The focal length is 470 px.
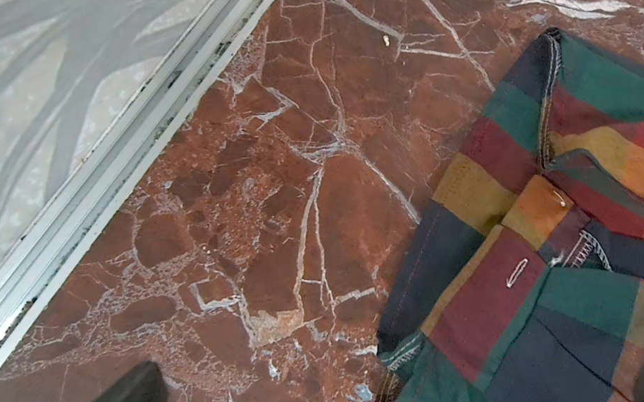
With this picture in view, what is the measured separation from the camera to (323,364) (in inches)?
12.26

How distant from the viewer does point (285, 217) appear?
33.6 centimetres

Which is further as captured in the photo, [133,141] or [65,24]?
[133,141]

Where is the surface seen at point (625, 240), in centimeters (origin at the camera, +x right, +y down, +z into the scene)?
(20.1, 2.5, 29.3)

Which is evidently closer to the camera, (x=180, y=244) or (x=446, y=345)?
(x=446, y=345)

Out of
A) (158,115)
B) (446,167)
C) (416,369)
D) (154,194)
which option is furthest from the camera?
(158,115)

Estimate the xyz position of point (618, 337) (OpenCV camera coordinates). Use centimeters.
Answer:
(17.5, 7.5, 26.9)

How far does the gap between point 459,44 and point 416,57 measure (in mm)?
36

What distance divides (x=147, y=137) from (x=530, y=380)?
0.303 metres

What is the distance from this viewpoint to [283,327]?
1.049 ft

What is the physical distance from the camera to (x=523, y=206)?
29.4cm

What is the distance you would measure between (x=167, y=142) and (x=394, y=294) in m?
0.190

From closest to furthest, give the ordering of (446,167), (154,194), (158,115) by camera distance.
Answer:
(446,167), (154,194), (158,115)

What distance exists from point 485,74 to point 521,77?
2.7cm

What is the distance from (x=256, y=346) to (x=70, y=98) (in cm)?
22.3

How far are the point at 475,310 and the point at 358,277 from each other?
0.078 metres

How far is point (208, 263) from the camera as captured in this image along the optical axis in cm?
33.7

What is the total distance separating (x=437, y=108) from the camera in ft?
1.113

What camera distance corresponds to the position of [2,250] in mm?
409

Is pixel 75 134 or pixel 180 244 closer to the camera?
pixel 180 244

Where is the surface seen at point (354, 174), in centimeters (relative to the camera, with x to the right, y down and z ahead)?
(2.5, -1.9, 33.6)

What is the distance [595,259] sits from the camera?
11.41 inches

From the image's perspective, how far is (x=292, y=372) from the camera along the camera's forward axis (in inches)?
12.32
